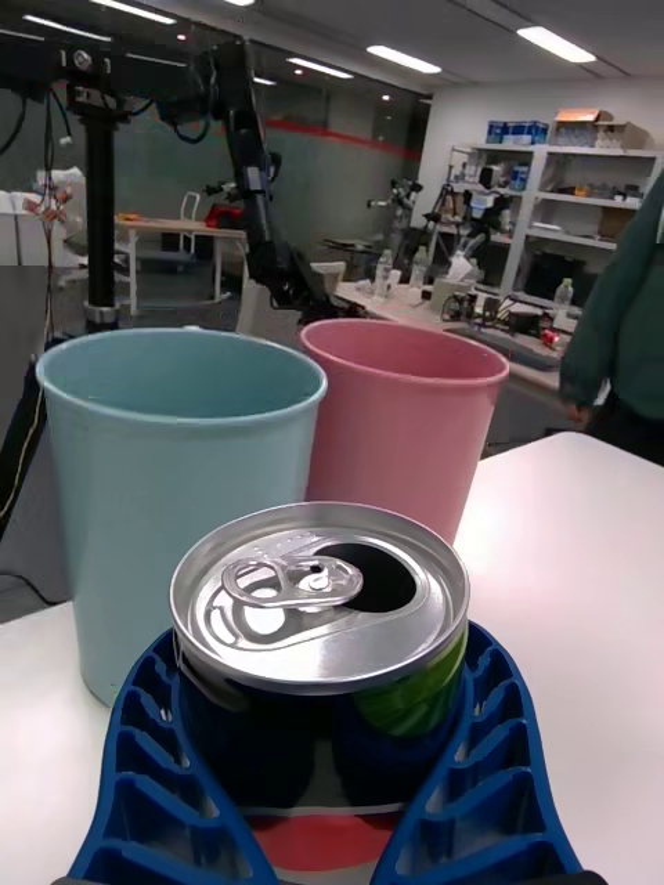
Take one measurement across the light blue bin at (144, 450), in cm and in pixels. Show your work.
Actual size: about 14.0 cm
Edges: (64, 525), (304, 490)
Size in the image = sqrt((304 - 64)^2 + (525 - 490)^2) = 243 px
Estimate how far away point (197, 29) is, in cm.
616.1
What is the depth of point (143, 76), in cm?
56.5
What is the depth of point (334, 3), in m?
5.361
